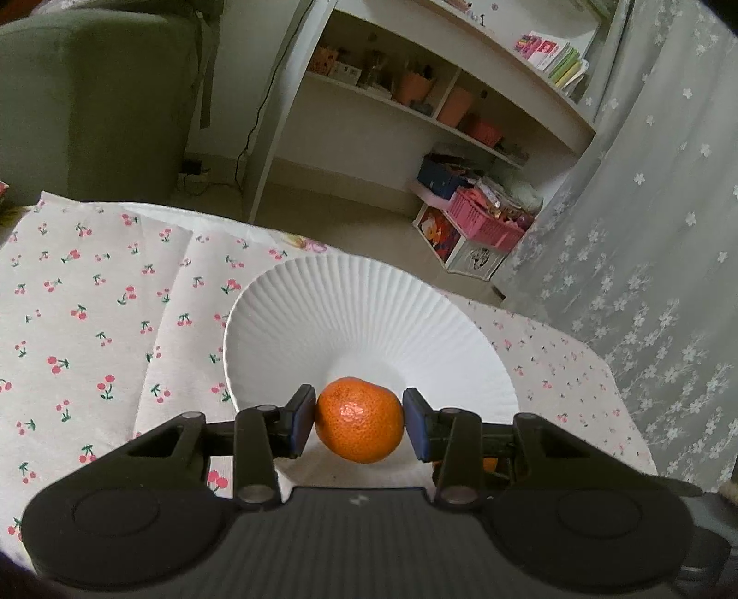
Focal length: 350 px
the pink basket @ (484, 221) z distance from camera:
105.0 cm
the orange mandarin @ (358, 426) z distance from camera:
13.4 cm
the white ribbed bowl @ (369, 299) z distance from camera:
27.3 cm
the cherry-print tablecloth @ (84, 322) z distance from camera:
18.0 cm
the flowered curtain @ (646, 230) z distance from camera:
65.5 cm
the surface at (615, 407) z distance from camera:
38.1 cm
